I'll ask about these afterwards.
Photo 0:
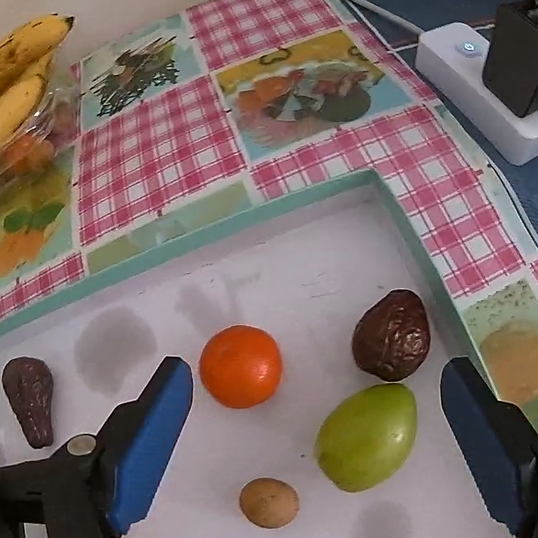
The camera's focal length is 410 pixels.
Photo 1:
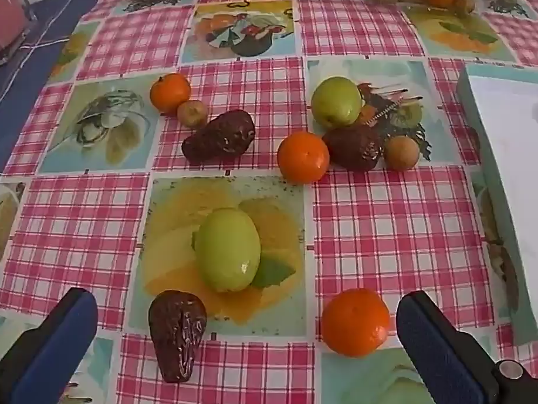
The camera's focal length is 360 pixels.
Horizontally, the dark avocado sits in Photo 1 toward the left.
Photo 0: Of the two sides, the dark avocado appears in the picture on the right.
